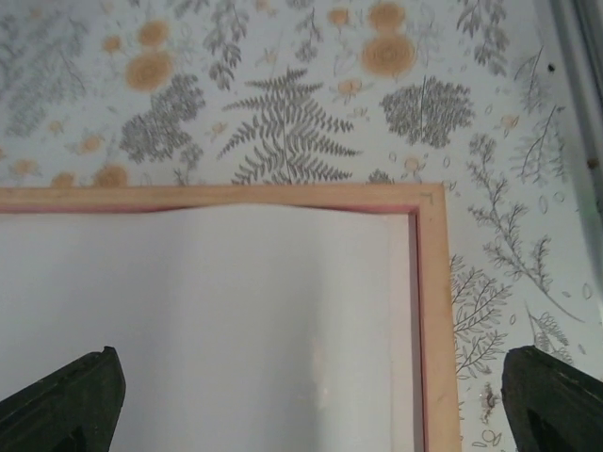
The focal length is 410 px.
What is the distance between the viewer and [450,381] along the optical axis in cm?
20.4

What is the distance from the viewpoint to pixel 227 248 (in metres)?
0.269

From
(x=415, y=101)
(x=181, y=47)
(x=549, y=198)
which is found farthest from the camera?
(x=181, y=47)

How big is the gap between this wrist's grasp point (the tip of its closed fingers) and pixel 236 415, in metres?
0.159

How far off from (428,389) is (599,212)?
0.501ft

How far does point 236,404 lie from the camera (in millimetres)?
233

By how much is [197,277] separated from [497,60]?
262 millimetres

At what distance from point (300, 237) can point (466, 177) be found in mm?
115

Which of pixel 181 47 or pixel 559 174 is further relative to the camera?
pixel 181 47

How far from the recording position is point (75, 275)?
27.8cm

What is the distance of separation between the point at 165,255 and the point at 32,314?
98 mm

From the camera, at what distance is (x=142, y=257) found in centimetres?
27.6

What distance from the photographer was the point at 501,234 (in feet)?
0.811

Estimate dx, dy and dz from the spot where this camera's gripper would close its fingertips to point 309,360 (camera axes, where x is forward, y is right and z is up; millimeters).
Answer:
(141, 3, -44)

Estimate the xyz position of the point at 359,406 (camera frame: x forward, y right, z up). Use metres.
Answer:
(0.223, 0.032, -0.099)

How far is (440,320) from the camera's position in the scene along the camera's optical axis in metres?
0.217

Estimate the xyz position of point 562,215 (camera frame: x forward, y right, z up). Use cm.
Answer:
(24.6, 15.9, 0.7)

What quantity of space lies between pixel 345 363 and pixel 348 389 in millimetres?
14

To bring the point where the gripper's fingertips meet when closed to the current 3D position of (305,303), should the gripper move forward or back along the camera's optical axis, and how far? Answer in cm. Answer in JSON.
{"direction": "forward", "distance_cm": 15.3}

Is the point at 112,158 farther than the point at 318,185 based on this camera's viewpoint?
Yes

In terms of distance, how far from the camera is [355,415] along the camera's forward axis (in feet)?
0.728

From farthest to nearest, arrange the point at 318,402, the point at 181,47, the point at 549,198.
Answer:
the point at 181,47
the point at 549,198
the point at 318,402

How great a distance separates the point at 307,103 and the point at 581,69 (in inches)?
7.67

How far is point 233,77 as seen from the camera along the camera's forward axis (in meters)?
0.323

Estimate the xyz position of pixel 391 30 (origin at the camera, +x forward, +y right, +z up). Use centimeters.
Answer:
(31.8, 7.1, 15.4)

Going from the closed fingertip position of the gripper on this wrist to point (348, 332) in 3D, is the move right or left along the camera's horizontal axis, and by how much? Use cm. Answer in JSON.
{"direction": "right", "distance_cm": 2.5}

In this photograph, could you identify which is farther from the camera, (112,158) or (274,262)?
(112,158)
